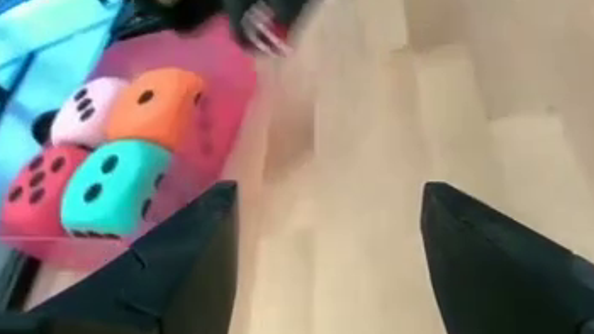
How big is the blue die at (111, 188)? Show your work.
True size ≈ 8.2 cm
Edges: (91, 235), (134, 139)
Size in the image = √((134 − 91)² + (235 − 139)²) = 105 px
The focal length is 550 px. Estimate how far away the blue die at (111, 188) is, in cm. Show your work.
Distance = focal length × true size / size in the image = 550 × 8.2 / 105 = 43.0 cm
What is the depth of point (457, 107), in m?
0.43
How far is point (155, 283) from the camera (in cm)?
6.5
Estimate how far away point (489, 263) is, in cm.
7.8
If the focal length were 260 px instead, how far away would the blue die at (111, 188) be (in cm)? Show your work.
Distance = focal length × true size / size in the image = 260 × 8.2 / 105 = 20.3 cm
